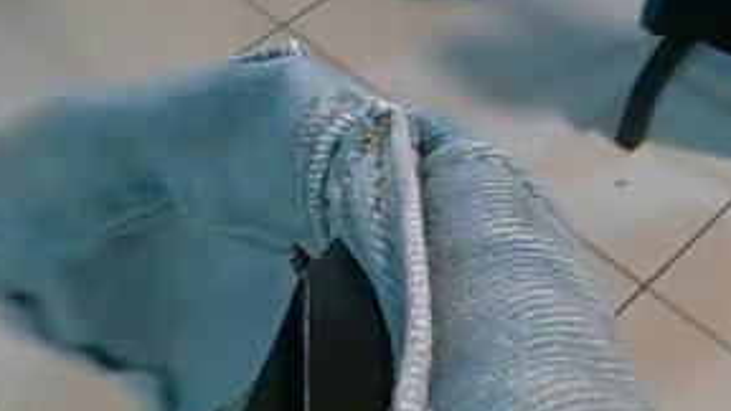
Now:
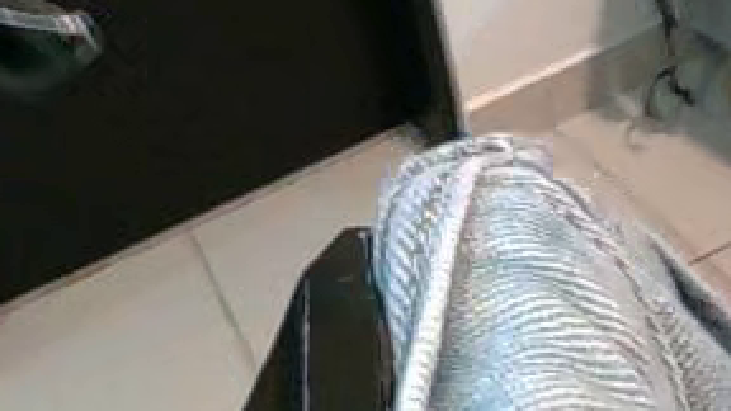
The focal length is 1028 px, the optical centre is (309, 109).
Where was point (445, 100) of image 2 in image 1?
out of view
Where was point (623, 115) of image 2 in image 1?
out of view
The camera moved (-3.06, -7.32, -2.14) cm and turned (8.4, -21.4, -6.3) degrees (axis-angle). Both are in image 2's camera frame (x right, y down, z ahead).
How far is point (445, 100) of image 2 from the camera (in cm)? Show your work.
In image 1: out of view, so can't triangulate
Estimated depth ≈ 140.1 cm
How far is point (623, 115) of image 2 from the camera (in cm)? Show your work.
In image 1: out of view, so can't triangulate
Estimated depth ≈ 143.8 cm
